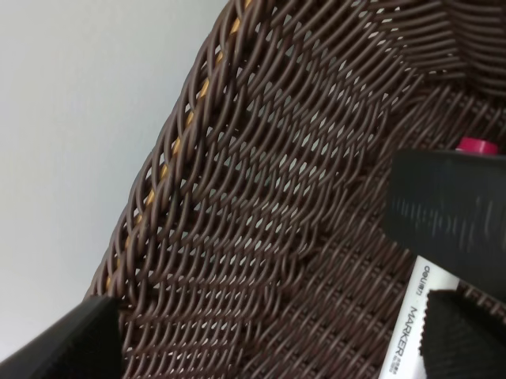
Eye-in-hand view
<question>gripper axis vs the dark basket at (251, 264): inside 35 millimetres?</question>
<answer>no</answer>
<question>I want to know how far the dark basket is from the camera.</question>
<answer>The estimated depth of the dark basket from the camera is 234 millimetres.</answer>
